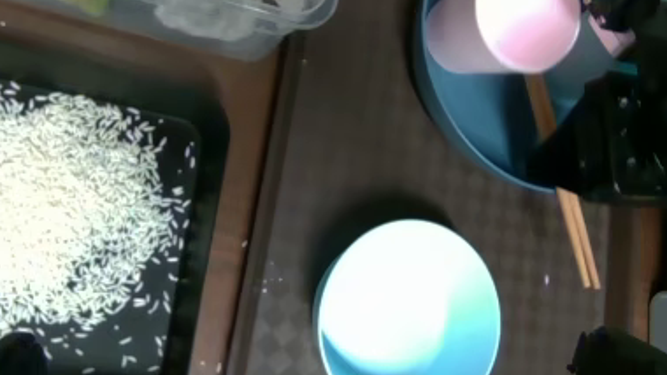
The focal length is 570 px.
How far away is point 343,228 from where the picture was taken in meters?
0.378

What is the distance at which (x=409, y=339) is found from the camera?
1.255 ft

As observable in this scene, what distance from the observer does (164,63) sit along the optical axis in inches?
13.75

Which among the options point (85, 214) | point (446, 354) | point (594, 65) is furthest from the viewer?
point (594, 65)

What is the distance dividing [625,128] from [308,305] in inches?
8.21

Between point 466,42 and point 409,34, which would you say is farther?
point 409,34

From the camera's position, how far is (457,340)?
373 mm

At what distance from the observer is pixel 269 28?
306 mm

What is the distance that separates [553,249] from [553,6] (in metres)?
0.182

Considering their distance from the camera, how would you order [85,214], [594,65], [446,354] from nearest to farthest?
1. [85,214]
2. [446,354]
3. [594,65]

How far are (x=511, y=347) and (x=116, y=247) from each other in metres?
0.278

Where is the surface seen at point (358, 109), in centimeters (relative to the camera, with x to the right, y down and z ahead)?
(1.7, -5.4, 39.2)

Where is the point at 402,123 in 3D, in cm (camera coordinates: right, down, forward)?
(4.8, -4.5, 40.3)

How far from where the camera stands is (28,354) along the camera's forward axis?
0.293 ft

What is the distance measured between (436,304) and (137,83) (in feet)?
0.777

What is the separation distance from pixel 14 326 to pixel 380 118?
0.257m

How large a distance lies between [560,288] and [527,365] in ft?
0.207

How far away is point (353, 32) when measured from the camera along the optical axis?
398 mm

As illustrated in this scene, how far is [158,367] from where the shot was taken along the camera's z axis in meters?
0.329

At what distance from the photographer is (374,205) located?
1.274 feet

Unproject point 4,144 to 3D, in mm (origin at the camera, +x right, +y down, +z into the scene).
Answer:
(-185, -24, 309)

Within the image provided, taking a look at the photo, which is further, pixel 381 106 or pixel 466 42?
pixel 381 106

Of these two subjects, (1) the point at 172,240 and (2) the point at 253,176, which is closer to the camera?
(1) the point at 172,240
